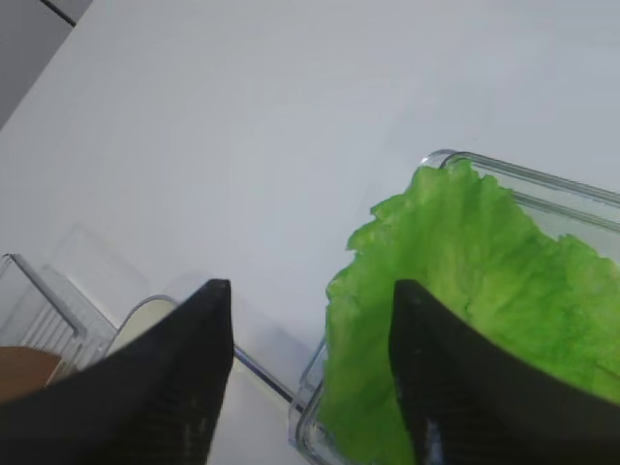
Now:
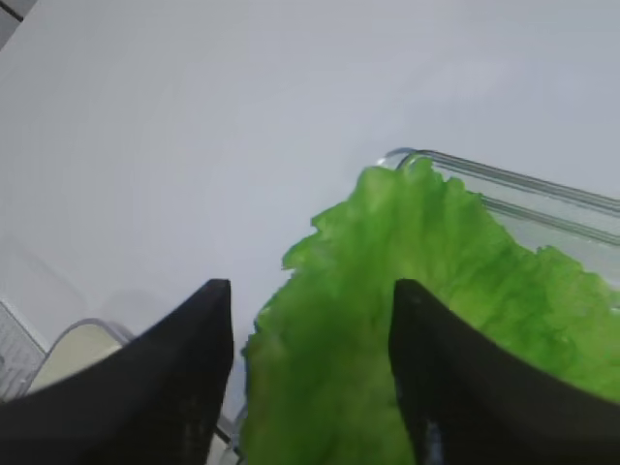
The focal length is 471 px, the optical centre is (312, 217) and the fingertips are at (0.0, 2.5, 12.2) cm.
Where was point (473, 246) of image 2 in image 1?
[503, 233]
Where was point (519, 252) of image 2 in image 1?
[543, 239]
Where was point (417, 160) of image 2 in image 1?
[458, 160]
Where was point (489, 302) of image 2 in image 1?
[515, 281]
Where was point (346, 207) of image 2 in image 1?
[404, 199]
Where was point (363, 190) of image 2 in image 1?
[416, 186]
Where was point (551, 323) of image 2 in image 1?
[569, 299]
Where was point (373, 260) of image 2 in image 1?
[422, 242]
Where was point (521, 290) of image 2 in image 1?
[544, 271]
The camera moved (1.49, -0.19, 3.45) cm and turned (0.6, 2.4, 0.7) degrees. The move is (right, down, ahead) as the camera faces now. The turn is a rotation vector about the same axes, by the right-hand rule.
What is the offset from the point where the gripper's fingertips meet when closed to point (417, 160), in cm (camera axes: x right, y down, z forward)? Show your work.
In image 1: (458, 160)
Lens distortion: small
Corrected for the turn = (458, 160) rotated by (-0.6, -2.4, -0.7) degrees = (436, 164)
Parallax in x = 436 - 417 = 19 px
Pixels from centre = 436 - 312 = 124 px
Depth = (focal length * move right - pixels from centre * move ahead) / parallax = (471 * 1.49 - 124 * 3.45) / 19 = (701.79 - 427.8) / 19 = 273.99 / 19 = 14.4 cm
Right of the camera = (x - centre x) * depth / focal length = (417 - 312) * 14.4 / 471 = 3.2 cm
Down from the camera = (y - centre y) * depth / focal length = (160 - 217) * 14.4 / 471 = -1.7 cm
From the fingertips = (right, down, depth) - fingertips = (3.2, -1.7, 14.4) - (0.0, 2.5, 12.2) = (3.2, -4.2, 2.2) cm
Is that point where the fingertips would close? no
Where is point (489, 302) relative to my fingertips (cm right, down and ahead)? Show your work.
In image 1: (515, 281)
Lens distortion: small
Corrected for the turn = (515, 281) rotated by (-0.6, -2.4, -0.7) degrees = (493, 283)
Parallax in y = 283 - 302 = -19 px
Pixels from centre = 283 - 217 = 66 px
Depth = (focal length * move down - pixels from centre * move ahead) / parallax = (471 * (-0.19) - 66 * 3.45) / (-19) = (-89.49 - 227.7) / (-19) = -317.19 / (-19) = 16.7 cm
Right of the camera = (x - centre x) * depth / focal length = (489 - 312) * 16.7 / 471 = 6.3 cm
Down from the camera = (y - centre y) * depth / focal length = (302 - 217) * 16.7 / 471 = 3.0 cm
From the fingertips = (right, down, depth) - fingertips = (6.3, 3.0, 16.7) - (0.0, 2.5, 12.2) = (6.3, 0.5, 4.5) cm
Is that point where the fingertips would close? no
